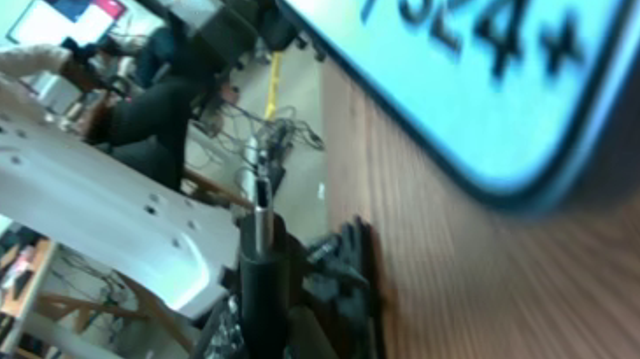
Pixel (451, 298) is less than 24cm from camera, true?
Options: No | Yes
No
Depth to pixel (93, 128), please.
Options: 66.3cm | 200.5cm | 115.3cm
200.5cm
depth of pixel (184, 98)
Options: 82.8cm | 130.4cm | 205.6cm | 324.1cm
205.6cm
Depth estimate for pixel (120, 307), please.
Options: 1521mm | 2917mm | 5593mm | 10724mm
2917mm
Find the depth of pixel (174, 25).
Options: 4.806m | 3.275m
3.275m
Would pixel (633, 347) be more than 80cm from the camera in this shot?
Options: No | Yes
No
